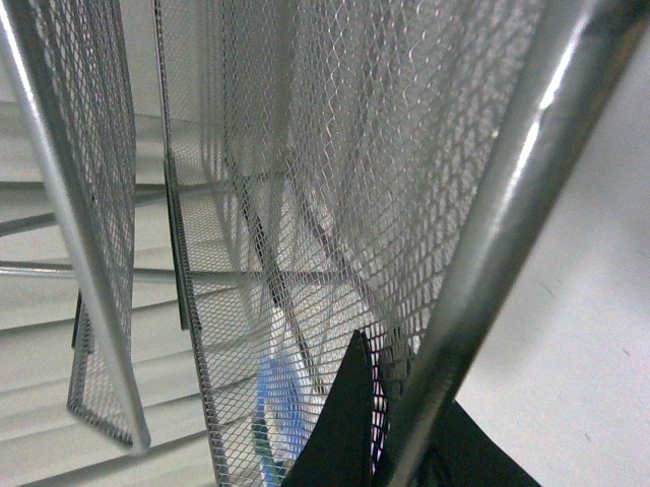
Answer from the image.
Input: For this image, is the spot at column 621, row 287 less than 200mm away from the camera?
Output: yes
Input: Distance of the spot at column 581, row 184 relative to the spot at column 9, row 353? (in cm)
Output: Roughly 59.1cm.
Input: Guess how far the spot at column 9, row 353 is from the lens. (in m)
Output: About 0.475m from the camera.
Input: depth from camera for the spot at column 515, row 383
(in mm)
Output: Around 181mm.
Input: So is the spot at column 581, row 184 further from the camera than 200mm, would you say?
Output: no
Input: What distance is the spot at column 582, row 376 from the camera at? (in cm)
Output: 15.1cm, roughly.
